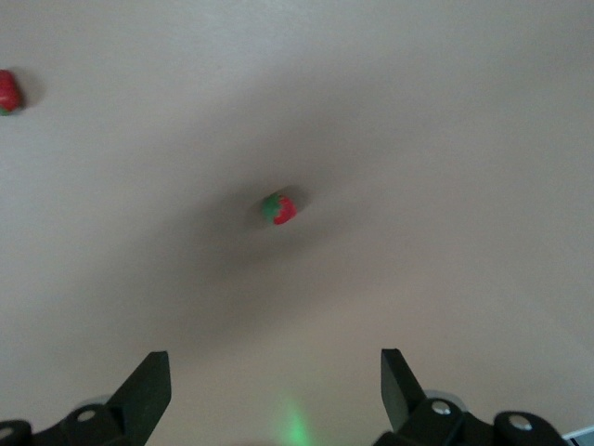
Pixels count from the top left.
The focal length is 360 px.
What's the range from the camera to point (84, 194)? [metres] roughly 0.358 metres
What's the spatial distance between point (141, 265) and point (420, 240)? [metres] roughly 0.315 metres
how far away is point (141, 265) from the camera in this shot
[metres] roughly 0.398 metres
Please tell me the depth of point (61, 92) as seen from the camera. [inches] roughly 12.4 inches
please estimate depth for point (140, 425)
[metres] roughly 0.122 metres
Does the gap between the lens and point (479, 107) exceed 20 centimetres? yes
